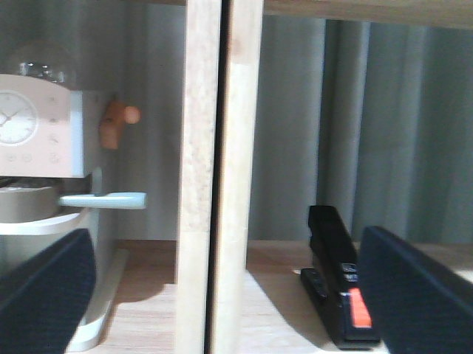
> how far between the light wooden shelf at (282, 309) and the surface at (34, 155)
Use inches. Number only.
10.8
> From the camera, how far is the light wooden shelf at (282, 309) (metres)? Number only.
0.377
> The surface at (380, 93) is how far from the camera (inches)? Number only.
24.1
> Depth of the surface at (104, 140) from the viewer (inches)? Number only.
13.0
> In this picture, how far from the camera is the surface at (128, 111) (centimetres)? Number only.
36.9
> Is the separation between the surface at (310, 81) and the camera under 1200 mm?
Yes
